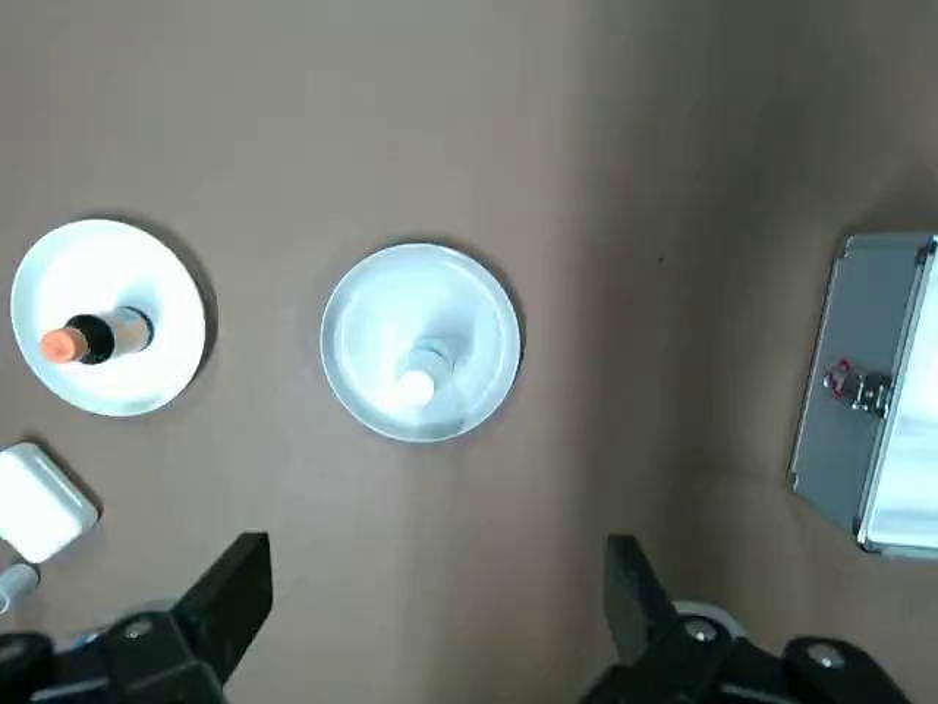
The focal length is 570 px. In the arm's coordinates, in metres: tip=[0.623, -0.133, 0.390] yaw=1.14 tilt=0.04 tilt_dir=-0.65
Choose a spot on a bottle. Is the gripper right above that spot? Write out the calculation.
Bottle: pixel (95, 338)
Spot straight below the gripper: (472, 348)
Error right in the picture ≈ -0.314 m
Error up in the picture ≈ 0.018 m
Picture right, in the arm's axes = (cos(yaw), sin(yaw)) = (cos(1.14), sin(1.14)) = (0.418, 0.909)
Picture up, in the arm's axes = (-sin(yaw), cos(yaw)) = (-0.909, 0.418)
Move = error right × picture right + error up × picture up = -0.314 × (0.418, 0.909) + 0.018 × (-0.909, 0.418) = (-0.148, -0.278) m
Goal = tip + move = (0.623, -0.133) + (-0.148, -0.278) = (0.475, -0.411) m
Distance to move = √((-0.148)² + (-0.278)²) = 0.315 m
Lined up (within 0.02 m)? 0.315 ≥ 0.02, so no
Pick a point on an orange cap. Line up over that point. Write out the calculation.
Orange cap: pixel (63, 345)
Spot straight below the gripper: (472, 348)
Error right in the picture ≈ -0.324 m
Error up in the picture ≈ 0.015 m
Picture right, in the arm's axes = (cos(yaw), sin(yaw)) = (cos(1.14), sin(1.14)) = (0.418, 0.909)
Picture up, in the arm's axes = (-sin(yaw), cos(yaw)) = (-0.909, 0.418)
Move = error right × picture right + error up × picture up = -0.324 × (0.418, 0.909) + 0.015 × (-0.909, 0.418) = (-0.149, -0.288) m
Goal = tip + move = (0.623, -0.133) + (-0.149, -0.288) = (0.474, -0.421) m
Distance to move = √((-0.149)² + (-0.288)²) = 0.324 m
Lined up before the move (within 0.02 m)? 0.324 ≥ 0.02, so no
